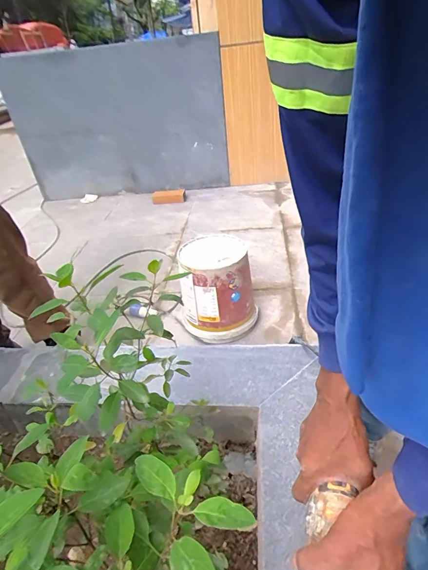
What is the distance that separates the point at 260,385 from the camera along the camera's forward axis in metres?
0.66

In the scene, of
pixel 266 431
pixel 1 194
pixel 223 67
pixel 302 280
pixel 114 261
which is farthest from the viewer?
pixel 1 194

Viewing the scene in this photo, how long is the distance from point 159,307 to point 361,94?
1324 millimetres

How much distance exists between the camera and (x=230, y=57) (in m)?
2.01

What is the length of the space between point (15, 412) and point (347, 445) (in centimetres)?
63.8

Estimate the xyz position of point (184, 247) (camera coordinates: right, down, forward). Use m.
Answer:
(-0.105, -0.137, 1.268)

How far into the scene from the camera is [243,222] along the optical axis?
2.04 metres

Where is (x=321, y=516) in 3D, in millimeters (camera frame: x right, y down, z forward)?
(117, 252, 380)

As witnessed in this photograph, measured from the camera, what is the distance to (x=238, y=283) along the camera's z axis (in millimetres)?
1187

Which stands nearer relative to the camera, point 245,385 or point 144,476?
point 144,476

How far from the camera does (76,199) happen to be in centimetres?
245.9

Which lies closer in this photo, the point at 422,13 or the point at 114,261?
the point at 422,13

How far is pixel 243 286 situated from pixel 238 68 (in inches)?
59.89

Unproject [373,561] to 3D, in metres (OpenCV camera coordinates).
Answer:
(0.147, 0.256, 0.322)

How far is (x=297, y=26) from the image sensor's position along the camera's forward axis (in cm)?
26.0

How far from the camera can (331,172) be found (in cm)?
33.3

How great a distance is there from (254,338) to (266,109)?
1589 millimetres

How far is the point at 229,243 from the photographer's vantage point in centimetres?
126.1

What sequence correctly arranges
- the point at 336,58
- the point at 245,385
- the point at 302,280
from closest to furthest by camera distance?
1. the point at 336,58
2. the point at 245,385
3. the point at 302,280

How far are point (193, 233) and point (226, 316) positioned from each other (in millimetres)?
914

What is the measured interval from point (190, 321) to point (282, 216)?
39.94 inches

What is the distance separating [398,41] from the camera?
146 millimetres

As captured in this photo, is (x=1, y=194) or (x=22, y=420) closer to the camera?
(x=22, y=420)
